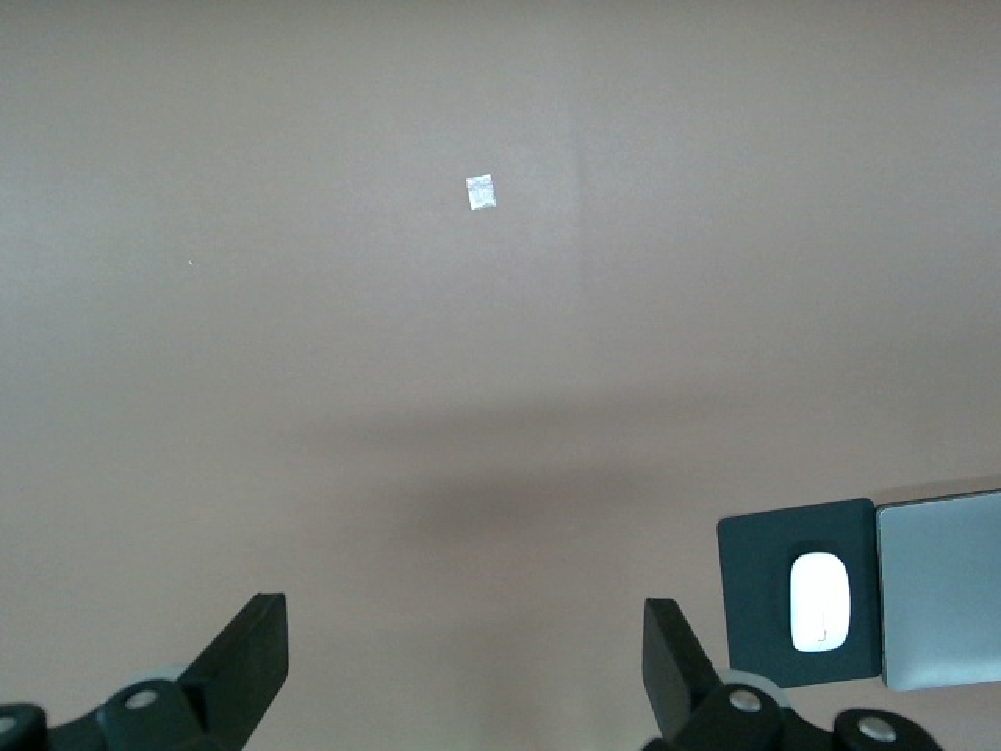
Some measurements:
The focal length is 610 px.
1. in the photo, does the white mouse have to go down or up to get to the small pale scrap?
up
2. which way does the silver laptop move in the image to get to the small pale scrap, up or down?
up
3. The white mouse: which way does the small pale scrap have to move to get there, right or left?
right
